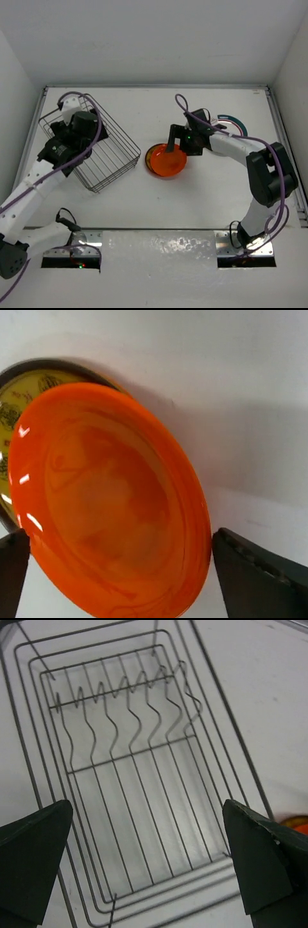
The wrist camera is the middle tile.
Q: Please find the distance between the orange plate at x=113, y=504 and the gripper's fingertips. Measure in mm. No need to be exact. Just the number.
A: 40
